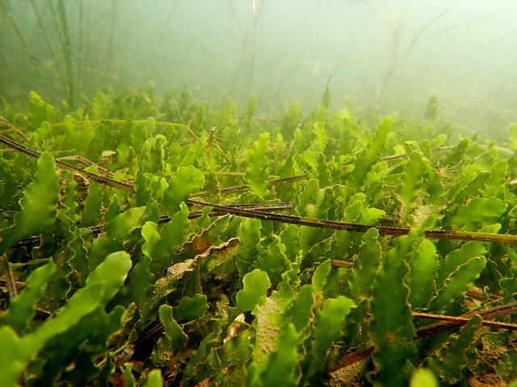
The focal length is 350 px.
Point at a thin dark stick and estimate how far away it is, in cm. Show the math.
Location: (163, 220)
Edge pixels: (10, 247), (289, 203)
Apparent span = √((289 - 10)² + (247 - 203)²) = 282 px
Actual span ≈ 19.4 cm
Depth = focal length × actual span / apparent span = 350 × 19.4 / 282 = 24.1 cm
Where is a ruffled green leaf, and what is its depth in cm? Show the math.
Location: (366, 266)
Edge pixels: (358, 300), (374, 228)
Apparent span = √((374 - 358)² + (300 - 228)²) = 74 px
Actual span ≈ 4.3 cm
Depth = focal length × actual span / apparent span = 350 × 4.3 / 74 = 20.3 cm
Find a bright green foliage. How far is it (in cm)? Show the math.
Location: (328, 329)
Edge pixels: (309, 376), (342, 296)
Apparent span = √((342 - 309)² + (376 - 296)²) = 87 px
Actual span ≈ 4.3 cm
Depth = focal length × actual span / apparent span = 350 × 4.3 / 87 = 17.3 cm
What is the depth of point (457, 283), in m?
0.207
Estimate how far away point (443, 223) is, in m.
0.277
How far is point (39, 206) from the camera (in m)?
0.218
